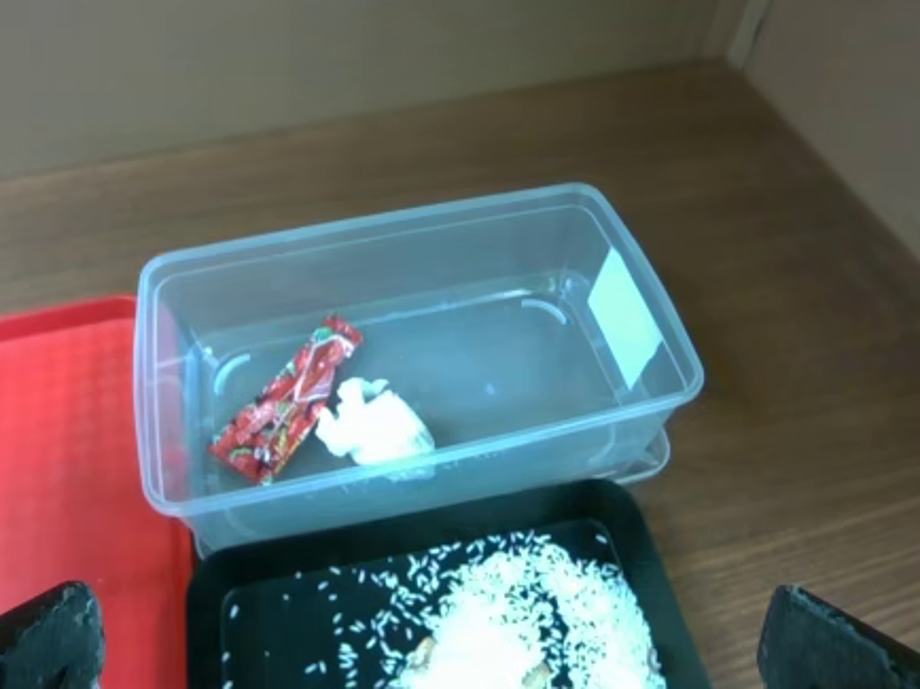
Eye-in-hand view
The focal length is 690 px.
Which way is the red wrapper at (x=255, y=444) from the gripper, left or right? left
Looking down the gripper's axis, how far ahead of the tips is the red wrapper at (x=255, y=444) (millimetres)? 321 millimetres
Compute the distance along the gripper's forward axis from the finger tips to the black tray at (x=278, y=639). (in millimetres) 227 millimetres
In the wrist image, what vertical offset does the black tray at (x=278, y=639) have from the end effector's pointing axis (millimetres)? 243 millimetres down
Could you work out how far sideways the hand must move to line up with the black tray at (x=278, y=639) (millimetres)? 91 millimetres to the left
